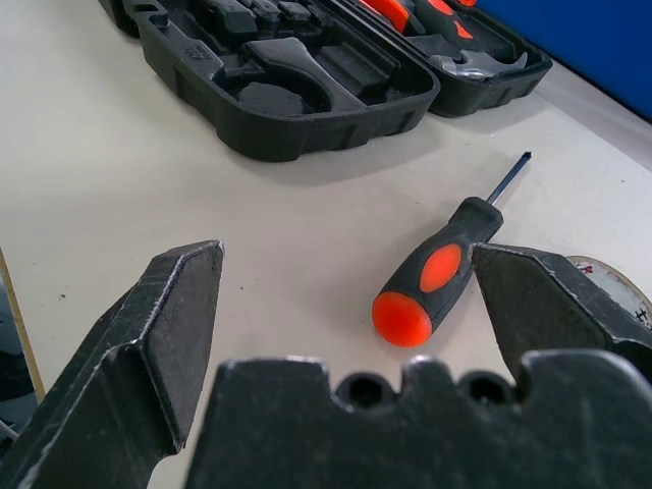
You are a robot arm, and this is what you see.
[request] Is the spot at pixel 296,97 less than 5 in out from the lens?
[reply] no
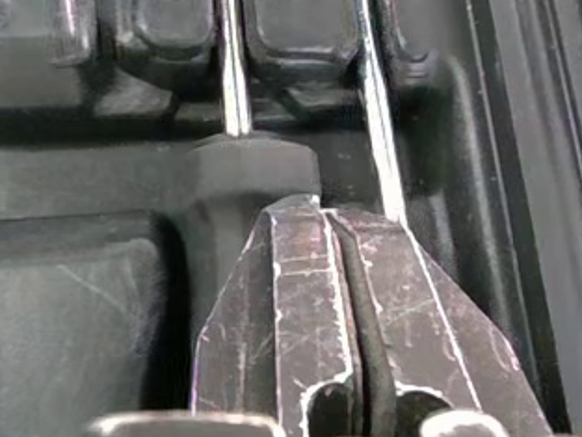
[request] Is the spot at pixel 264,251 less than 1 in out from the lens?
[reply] no
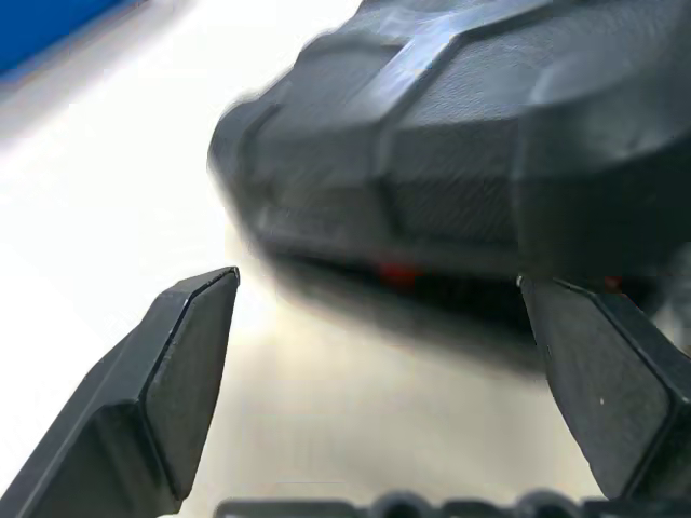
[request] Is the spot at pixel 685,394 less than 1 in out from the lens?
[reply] no
